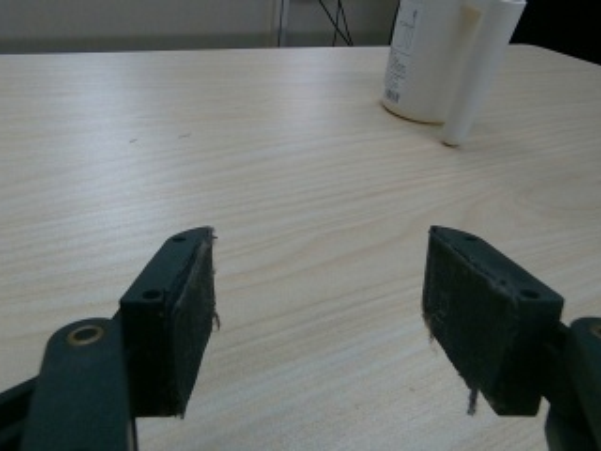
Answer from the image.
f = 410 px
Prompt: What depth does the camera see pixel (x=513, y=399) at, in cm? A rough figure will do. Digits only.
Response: 7

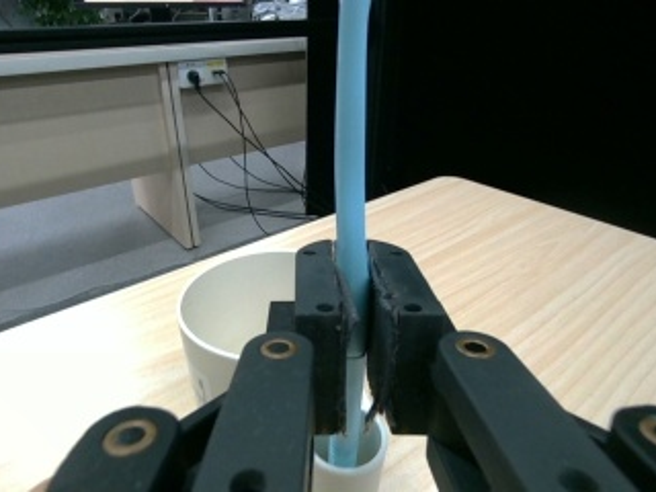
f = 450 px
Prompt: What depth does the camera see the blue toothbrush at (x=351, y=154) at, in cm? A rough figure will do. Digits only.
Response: 9

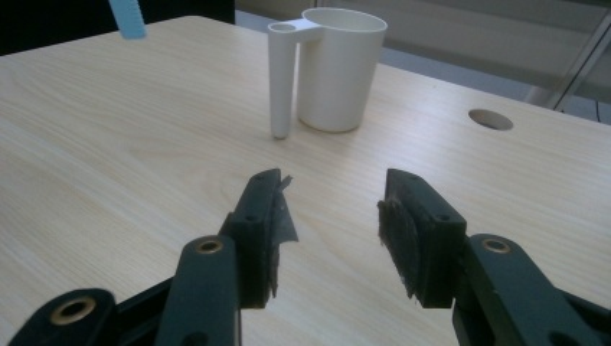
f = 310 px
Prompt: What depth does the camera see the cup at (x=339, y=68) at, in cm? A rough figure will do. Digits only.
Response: 26

